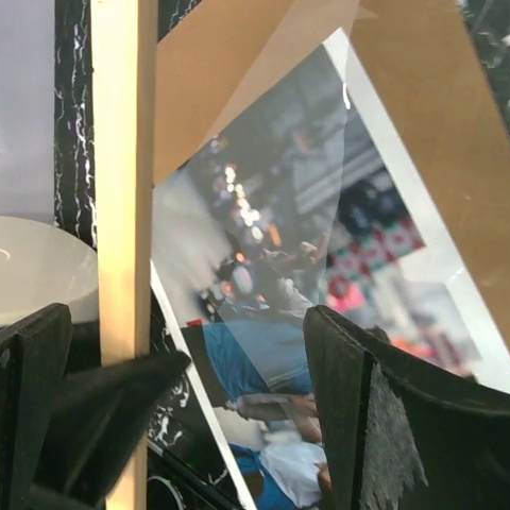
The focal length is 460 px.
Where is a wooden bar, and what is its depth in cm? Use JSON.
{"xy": [131, 190], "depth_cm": 18.0}
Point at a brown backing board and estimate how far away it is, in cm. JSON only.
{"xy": [240, 41], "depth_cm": 38.4}
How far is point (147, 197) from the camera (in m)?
0.187
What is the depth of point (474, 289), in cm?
29.5
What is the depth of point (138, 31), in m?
0.158
